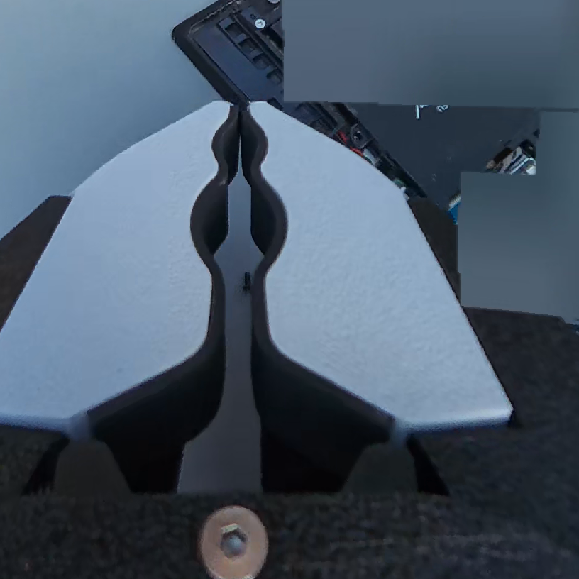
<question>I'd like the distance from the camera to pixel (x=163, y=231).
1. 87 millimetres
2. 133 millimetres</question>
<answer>1.</answer>
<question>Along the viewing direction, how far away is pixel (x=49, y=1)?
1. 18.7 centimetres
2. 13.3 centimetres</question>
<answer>1.</answer>
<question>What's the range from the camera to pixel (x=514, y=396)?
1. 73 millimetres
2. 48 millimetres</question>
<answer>1.</answer>
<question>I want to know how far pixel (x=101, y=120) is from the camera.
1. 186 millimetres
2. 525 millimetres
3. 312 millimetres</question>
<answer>1.</answer>
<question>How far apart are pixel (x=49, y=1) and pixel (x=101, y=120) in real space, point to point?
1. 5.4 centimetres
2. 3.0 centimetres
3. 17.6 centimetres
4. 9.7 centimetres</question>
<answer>1.</answer>
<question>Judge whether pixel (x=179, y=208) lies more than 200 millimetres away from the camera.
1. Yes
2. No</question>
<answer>2.</answer>
